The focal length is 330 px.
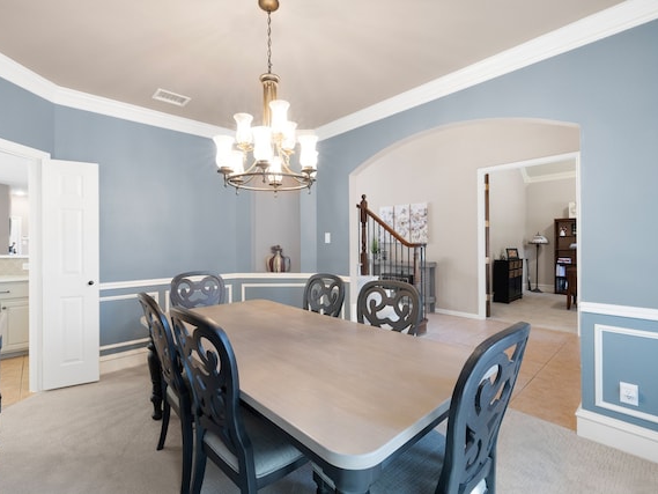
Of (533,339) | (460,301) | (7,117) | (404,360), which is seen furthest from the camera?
(460,301)

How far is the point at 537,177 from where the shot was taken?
8.36 m

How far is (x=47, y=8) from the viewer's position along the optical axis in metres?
1.94

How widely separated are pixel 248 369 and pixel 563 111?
8.35 ft

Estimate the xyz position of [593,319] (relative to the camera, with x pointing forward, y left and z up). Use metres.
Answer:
(2.22, -1.71, -0.47)

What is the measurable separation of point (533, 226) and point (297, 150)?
22.9ft

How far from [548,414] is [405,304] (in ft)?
4.97

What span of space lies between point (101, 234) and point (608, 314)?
419 centimetres

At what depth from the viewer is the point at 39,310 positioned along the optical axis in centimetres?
289

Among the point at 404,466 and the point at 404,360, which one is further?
the point at 404,360

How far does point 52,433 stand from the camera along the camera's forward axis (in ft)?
7.31

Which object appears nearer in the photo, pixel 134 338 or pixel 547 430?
pixel 547 430

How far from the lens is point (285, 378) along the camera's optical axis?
1.26 m

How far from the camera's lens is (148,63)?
254 centimetres

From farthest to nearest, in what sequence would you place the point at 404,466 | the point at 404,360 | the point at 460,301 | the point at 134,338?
1. the point at 460,301
2. the point at 134,338
3. the point at 404,360
4. the point at 404,466

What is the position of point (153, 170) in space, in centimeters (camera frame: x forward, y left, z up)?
(357, 191, 83)

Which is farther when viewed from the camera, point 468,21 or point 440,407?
point 468,21

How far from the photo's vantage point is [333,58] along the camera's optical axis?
2.51 metres

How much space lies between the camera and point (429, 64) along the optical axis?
8.66 ft

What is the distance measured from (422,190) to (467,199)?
0.93m

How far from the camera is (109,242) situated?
3.30 meters

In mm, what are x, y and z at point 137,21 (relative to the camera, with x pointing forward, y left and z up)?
(2057, 1204, 1410)

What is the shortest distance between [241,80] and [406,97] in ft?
4.91
